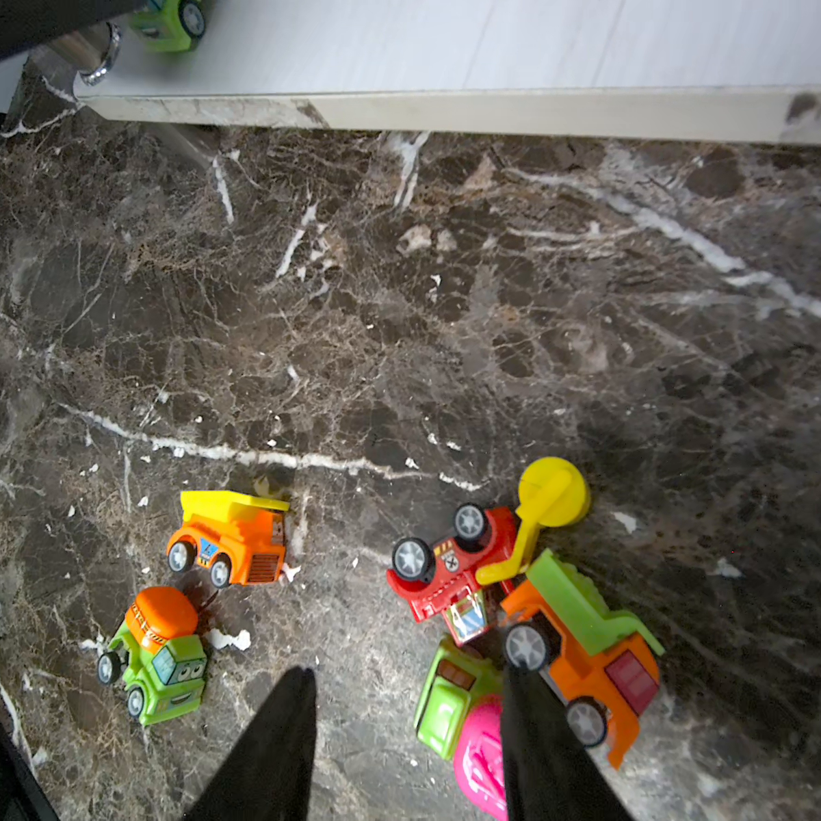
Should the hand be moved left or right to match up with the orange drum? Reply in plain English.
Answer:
The orange drum is positioned to the gripper's left.
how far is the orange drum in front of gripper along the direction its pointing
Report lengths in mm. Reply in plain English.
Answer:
The approach-axis offset between the TCP and the orange drum is 92 millimetres.
